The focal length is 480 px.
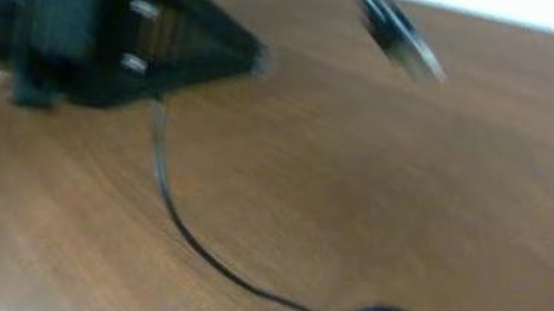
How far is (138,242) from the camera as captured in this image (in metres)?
0.439

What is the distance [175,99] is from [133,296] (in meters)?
0.270

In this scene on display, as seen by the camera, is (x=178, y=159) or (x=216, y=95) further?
(x=216, y=95)

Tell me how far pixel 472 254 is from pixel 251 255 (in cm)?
17.0

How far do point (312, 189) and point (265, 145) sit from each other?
82mm

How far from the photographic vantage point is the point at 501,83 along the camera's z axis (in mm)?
478

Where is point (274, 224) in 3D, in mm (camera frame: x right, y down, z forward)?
(-3, 61, 419)

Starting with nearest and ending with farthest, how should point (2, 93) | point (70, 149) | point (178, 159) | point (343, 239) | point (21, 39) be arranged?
point (21, 39) < point (343, 239) < point (178, 159) < point (70, 149) < point (2, 93)

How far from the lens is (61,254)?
0.450 m

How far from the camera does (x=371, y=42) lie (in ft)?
1.887

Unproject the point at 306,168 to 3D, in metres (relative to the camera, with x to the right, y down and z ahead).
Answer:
(0.027, 0.013, 0.456)

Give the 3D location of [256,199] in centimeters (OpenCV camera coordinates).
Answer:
(-2.0, 4.1, 44.3)

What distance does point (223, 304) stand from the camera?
37.4 centimetres

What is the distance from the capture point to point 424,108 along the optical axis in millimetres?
478

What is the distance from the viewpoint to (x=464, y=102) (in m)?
0.470

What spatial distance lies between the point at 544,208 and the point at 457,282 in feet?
0.303

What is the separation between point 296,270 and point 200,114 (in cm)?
24.7

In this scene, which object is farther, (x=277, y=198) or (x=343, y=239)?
(x=277, y=198)

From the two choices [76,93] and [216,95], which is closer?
[76,93]

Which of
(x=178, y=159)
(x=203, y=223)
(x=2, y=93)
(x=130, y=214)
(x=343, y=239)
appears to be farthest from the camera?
(x=2, y=93)

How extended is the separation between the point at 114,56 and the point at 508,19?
1.595 feet

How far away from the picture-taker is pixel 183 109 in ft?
1.870

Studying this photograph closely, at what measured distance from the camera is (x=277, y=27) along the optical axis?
0.652 m
